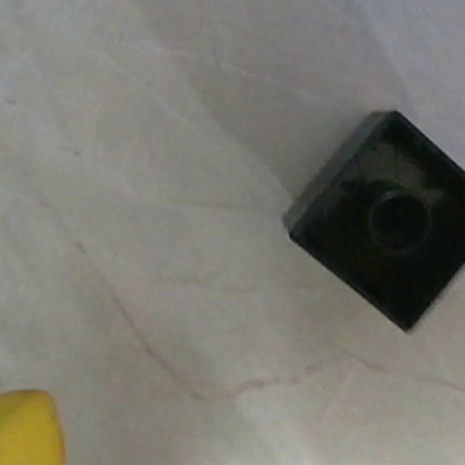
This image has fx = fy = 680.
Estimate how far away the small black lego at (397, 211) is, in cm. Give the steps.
Physical size ≈ 3.1 cm
Endpoints: (342, 279), (445, 154)
Size in the image = √((445 − 342)² + (279 − 154)²) = 162 px
Depth = focal length × physical size / size in the image = 680 × 3.1 / 162 = 13.0 cm
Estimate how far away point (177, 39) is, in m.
0.144
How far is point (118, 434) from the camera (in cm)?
14.9
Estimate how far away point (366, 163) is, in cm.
13.1
